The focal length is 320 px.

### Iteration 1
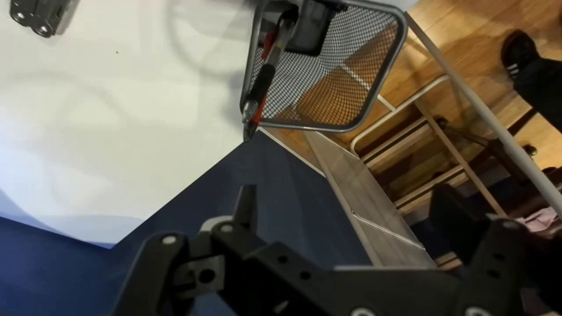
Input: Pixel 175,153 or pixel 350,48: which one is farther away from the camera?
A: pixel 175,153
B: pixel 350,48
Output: A

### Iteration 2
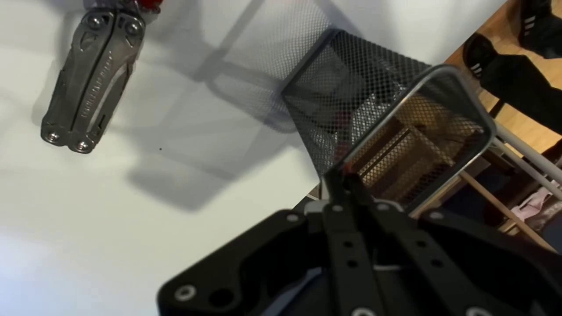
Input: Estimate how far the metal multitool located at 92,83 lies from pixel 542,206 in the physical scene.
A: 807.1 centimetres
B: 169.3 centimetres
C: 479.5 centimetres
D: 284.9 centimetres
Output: B
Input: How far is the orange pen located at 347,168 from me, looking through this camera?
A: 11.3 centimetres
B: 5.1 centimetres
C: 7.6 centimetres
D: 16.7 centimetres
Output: D
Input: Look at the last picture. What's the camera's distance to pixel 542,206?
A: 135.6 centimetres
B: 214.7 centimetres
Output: A

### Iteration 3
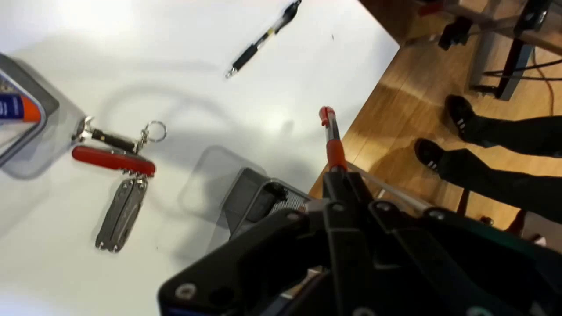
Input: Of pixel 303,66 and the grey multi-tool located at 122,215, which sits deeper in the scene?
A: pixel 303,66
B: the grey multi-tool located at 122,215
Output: A

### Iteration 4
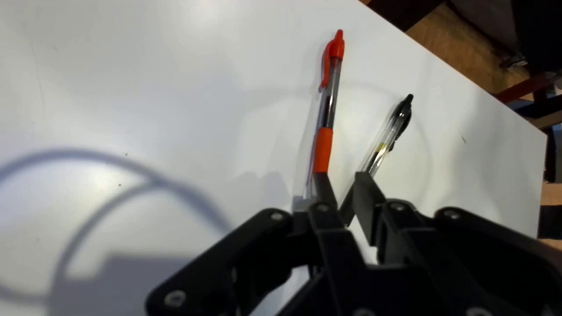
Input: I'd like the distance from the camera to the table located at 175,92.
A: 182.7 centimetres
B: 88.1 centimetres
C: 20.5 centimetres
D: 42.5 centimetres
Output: C
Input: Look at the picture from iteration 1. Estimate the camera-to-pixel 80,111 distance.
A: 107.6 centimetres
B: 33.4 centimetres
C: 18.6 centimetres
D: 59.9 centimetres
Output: B
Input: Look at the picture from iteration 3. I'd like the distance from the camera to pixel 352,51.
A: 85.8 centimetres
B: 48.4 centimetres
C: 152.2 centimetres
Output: B
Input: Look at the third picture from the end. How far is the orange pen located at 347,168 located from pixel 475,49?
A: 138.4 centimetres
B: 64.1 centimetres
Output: A
